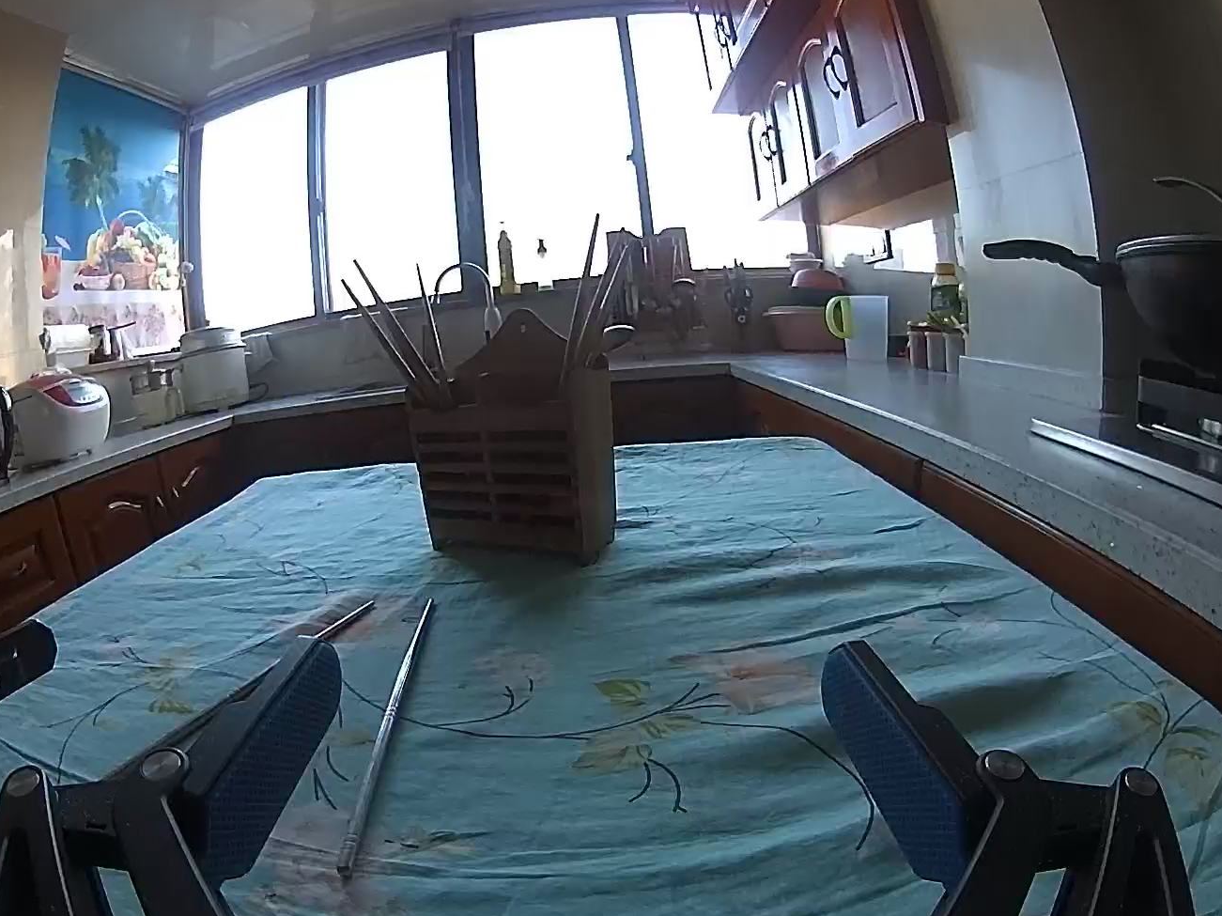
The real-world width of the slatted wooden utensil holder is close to 15.7 cm.
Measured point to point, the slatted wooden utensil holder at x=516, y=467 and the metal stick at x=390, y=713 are 21.0 cm apart.
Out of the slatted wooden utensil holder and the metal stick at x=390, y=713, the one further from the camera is the slatted wooden utensil holder.
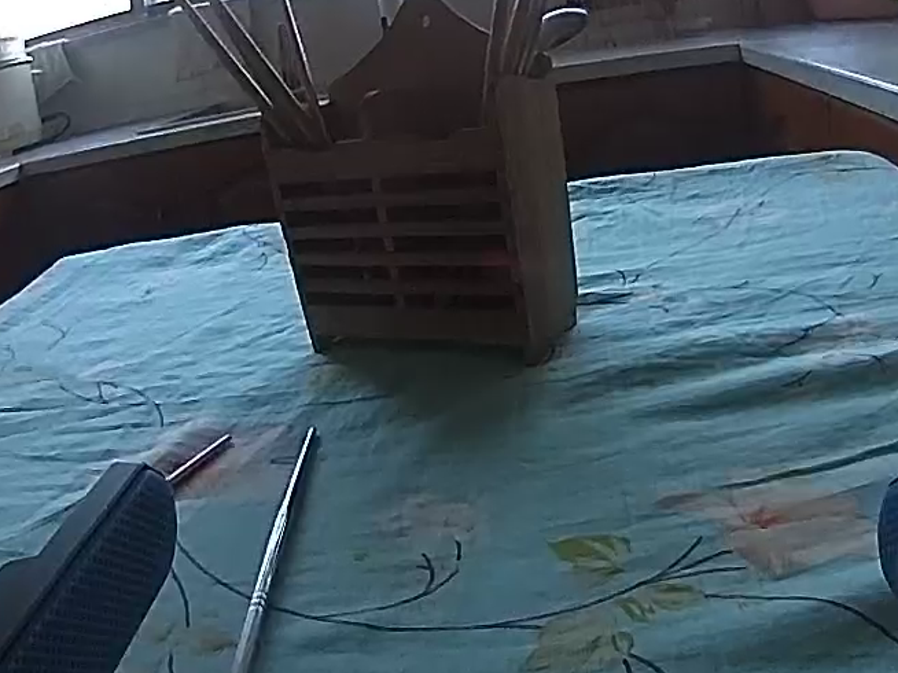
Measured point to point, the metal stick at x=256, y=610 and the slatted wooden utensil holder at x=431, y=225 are 21.3 cm apart.
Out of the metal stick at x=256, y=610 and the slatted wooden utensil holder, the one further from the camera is the slatted wooden utensil holder.
